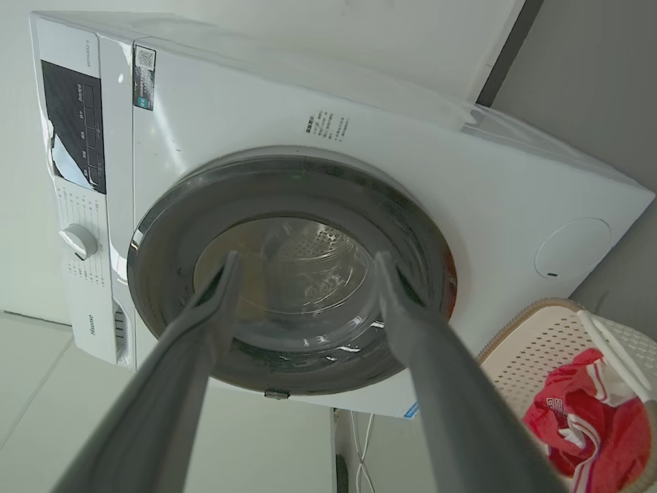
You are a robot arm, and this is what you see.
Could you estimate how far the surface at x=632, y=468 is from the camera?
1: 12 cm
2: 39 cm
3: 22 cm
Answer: 2
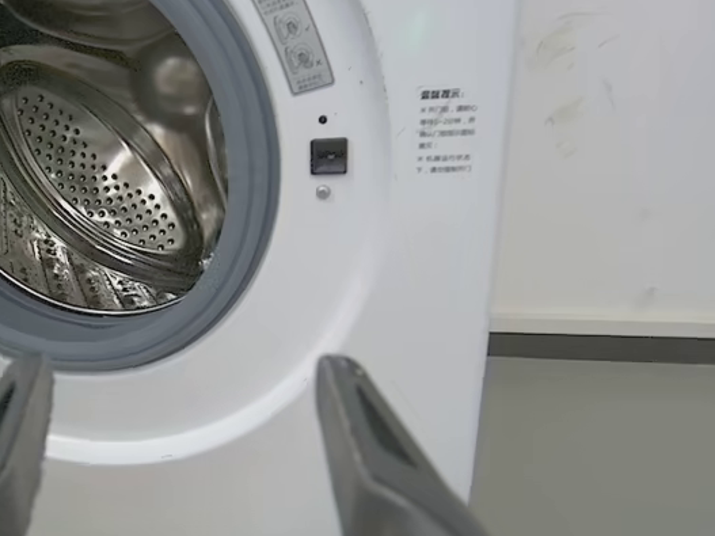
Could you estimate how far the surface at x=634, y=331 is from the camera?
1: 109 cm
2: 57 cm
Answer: 1
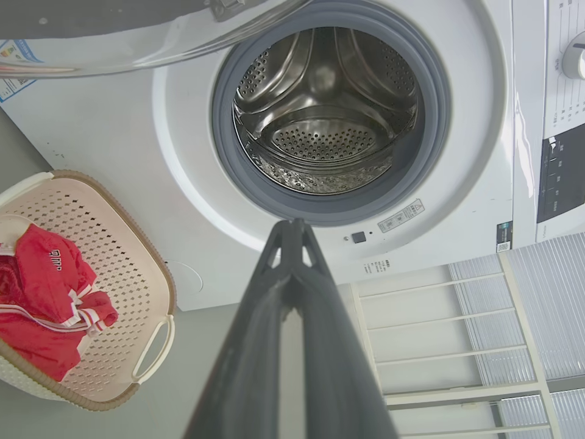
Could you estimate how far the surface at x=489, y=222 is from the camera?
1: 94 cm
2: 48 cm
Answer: 2
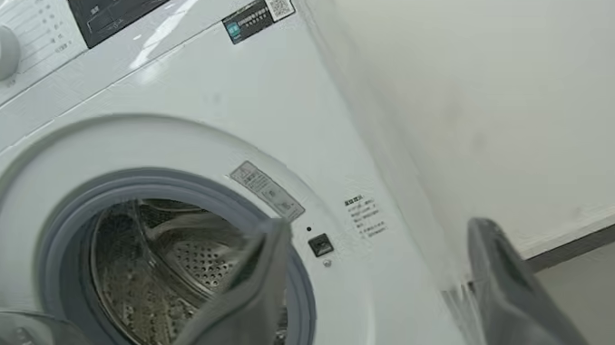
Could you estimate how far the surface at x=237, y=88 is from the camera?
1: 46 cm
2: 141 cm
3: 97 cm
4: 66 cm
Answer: 1
